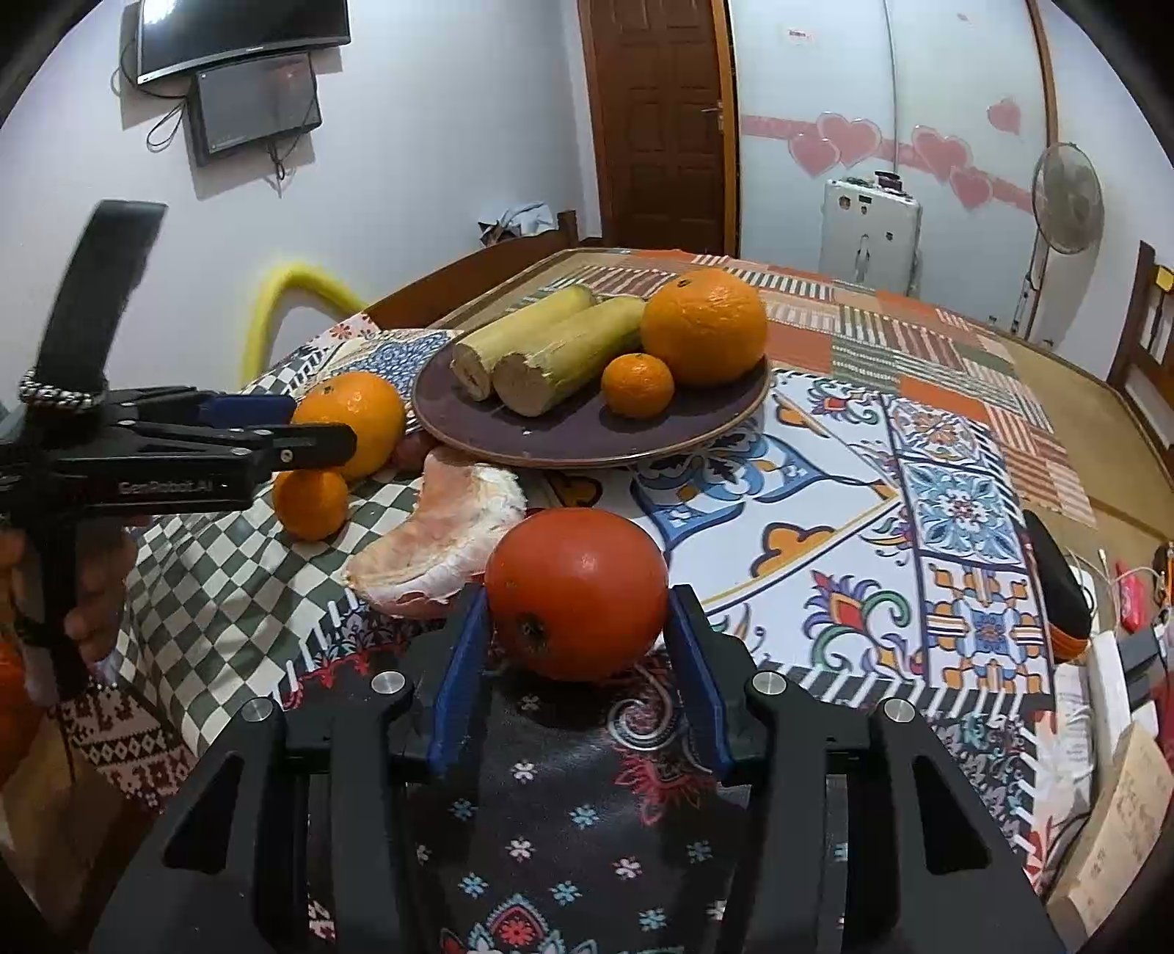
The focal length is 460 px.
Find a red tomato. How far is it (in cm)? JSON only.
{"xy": [577, 590], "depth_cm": 10.3}
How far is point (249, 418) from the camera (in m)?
0.194
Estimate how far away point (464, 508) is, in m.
0.158
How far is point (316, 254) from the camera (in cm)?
111.3
